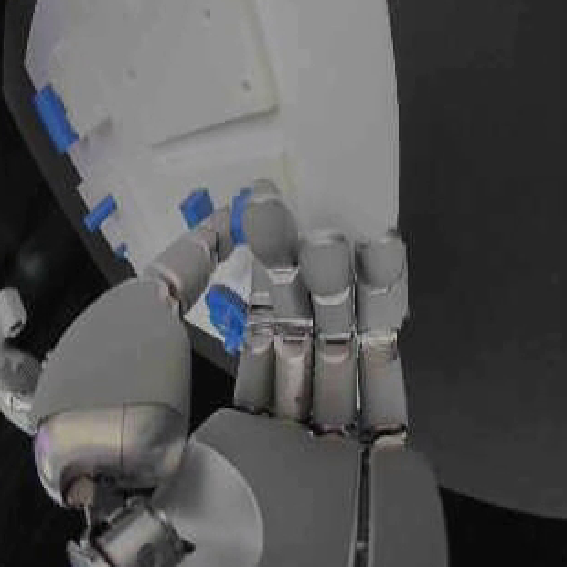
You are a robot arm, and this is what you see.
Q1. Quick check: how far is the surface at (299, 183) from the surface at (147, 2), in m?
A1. 0.107

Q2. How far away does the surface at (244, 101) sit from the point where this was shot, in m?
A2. 0.097

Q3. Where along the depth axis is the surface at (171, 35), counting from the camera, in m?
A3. 0.086

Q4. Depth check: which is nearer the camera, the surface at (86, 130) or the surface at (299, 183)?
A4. surface at (299, 183)

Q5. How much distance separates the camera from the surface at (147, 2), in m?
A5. 0.077

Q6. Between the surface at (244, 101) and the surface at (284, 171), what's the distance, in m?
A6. 0.032

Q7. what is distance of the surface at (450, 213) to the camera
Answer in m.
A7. 0.099

